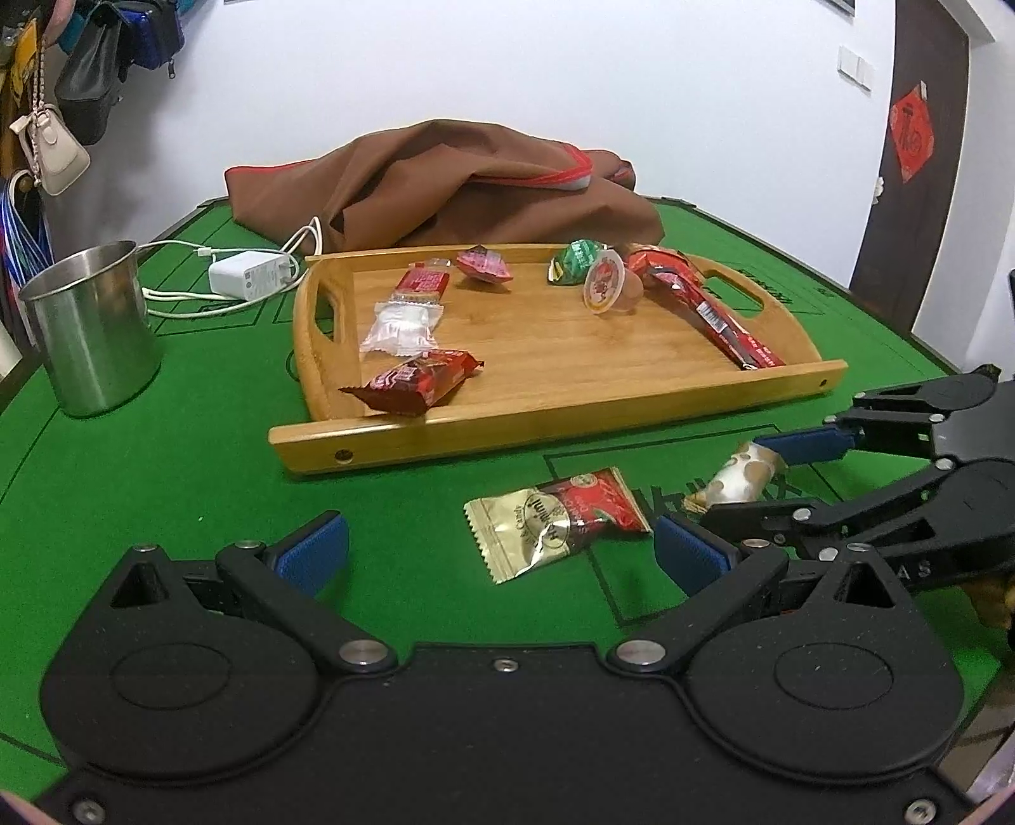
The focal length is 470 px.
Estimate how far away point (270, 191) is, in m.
0.535
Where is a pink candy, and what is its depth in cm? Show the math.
Location: (484, 263)
Opposite edges: (458, 255), (511, 276)
Size in pixels = sqrt((511 - 458)^2 + (276 - 255)^2) = 57 px
Physical size: about 4.5 cm
Depth = focal length * physical size / size in pixels = 470 * 4.5 / 57 = 37.1 cm
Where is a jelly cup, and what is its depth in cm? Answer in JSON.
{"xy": [608, 289], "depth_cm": 34.2}
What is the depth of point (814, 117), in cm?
88.5
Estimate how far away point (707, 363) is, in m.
0.305
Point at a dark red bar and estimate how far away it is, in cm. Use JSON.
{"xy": [416, 380], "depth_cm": 20.5}
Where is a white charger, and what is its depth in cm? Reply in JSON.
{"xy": [251, 272], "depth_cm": 34.5}
